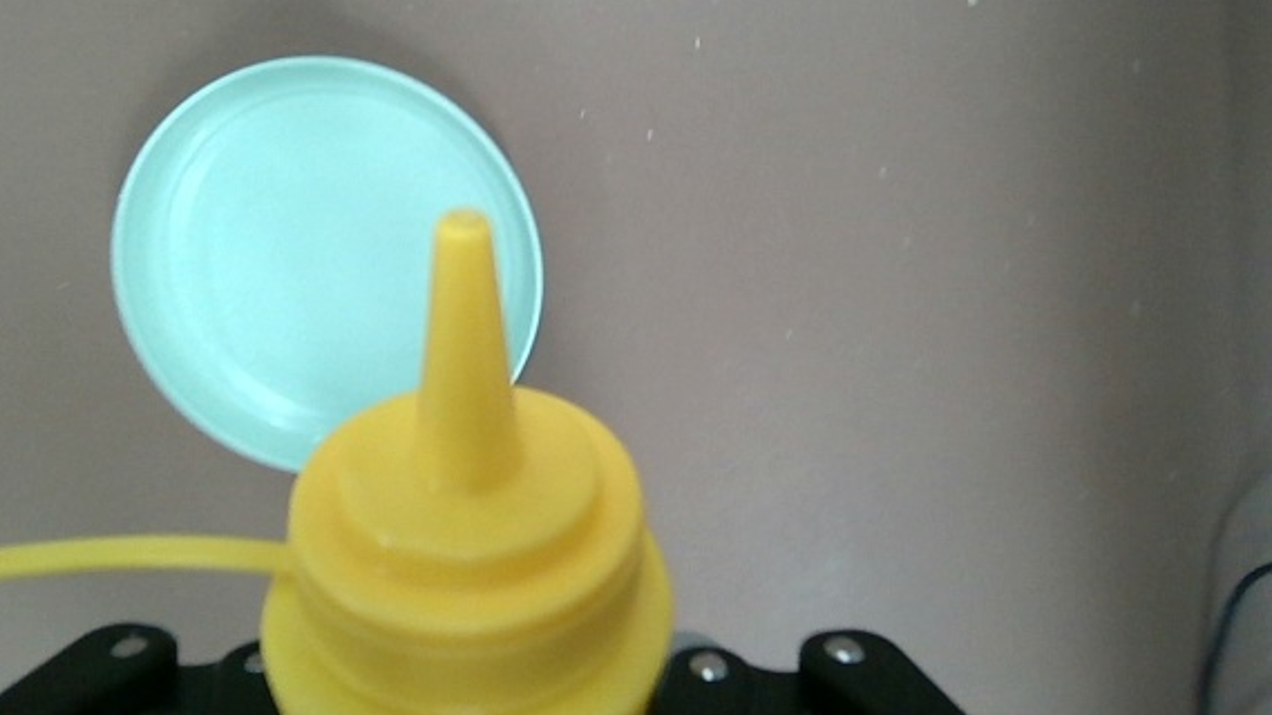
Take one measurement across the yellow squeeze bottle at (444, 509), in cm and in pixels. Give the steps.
Real size: about 4.3 cm
Edge pixels: (291, 509), (642, 509)
Size in the image = 642 - 291 = 351 px
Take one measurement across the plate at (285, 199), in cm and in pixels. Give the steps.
Real size: about 19.9 cm
Edge pixels: (125, 331), (510, 166)
Size in the image = sqrt((510 - 125)^2 + (331 - 166)^2) = 419 px
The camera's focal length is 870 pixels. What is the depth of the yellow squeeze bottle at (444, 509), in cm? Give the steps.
Depth = focal length * real size / size in the image = 870 * 4.3 / 351 = 10.7 cm
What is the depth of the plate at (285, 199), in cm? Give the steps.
Depth = focal length * real size / size in the image = 870 * 19.9 / 419 = 41.3 cm
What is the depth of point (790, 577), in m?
0.464
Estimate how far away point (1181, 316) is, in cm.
42.6
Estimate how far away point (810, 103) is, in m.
0.404
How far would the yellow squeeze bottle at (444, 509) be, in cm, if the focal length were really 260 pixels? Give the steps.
Depth = focal length * real size / size in the image = 260 * 4.3 / 351 = 3.2 cm
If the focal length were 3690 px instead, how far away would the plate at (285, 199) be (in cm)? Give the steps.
Depth = focal length * real size / size in the image = 3690 * 19.9 / 419 = 175.3 cm
